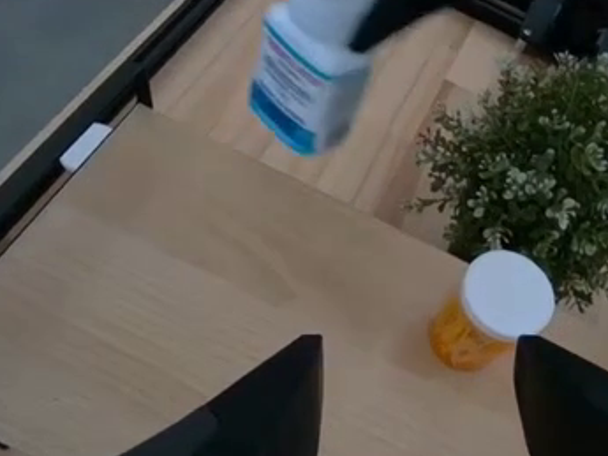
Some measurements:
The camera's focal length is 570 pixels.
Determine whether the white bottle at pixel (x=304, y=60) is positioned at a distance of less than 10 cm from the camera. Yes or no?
No

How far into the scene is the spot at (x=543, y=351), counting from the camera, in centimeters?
Approx. 9.1 cm

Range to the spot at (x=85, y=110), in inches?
Approx. 20.4 in

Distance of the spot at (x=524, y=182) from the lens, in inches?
Approx. 13.0 in

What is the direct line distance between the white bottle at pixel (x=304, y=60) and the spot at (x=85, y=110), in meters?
Approx. 0.314 m

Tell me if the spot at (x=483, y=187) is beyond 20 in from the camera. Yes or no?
No

